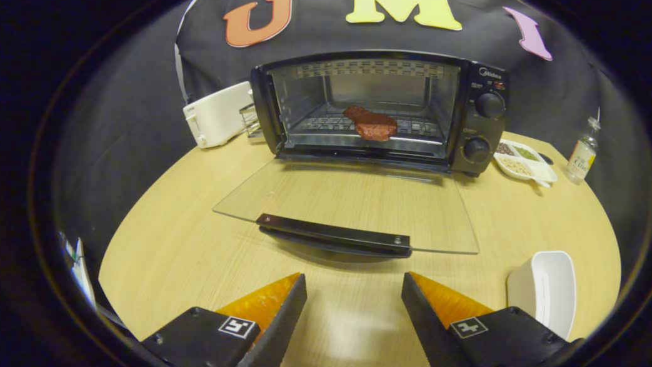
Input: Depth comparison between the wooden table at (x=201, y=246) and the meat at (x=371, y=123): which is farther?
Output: The meat.
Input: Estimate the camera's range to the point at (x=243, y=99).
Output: Roughly 20.6 inches.
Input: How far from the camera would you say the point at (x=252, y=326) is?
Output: Roughly 2.5 inches.
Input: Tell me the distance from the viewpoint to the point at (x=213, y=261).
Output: Roughly 7.7 inches.
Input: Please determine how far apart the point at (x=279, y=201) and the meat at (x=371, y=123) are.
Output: Roughly 7.4 inches.
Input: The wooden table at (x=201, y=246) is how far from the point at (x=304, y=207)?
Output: Roughly 6.2 inches.
